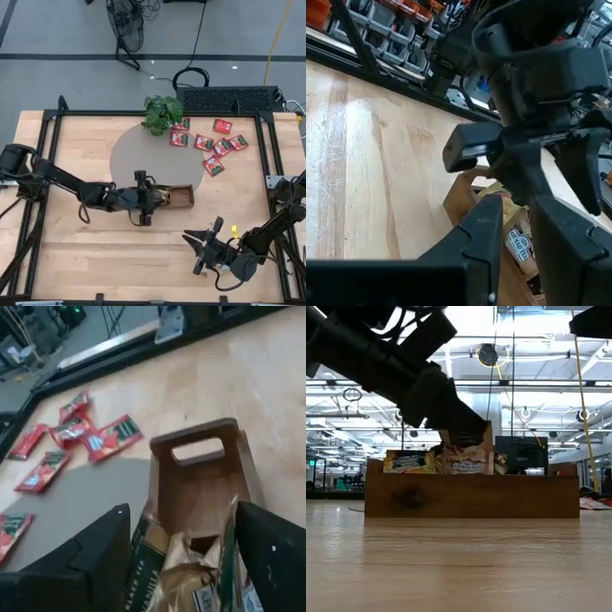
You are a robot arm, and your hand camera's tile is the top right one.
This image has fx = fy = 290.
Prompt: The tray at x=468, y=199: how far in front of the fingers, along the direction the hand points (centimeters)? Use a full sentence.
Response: The fingertips would draw even with the tray at x=468, y=199 after a forward move of 18.8 centimeters.

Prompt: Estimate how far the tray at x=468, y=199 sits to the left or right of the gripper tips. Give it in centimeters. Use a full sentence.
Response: Seen from the wrist camera, the tray at x=468, y=199 is offset from the fingertips by 3.3 centimeters left.

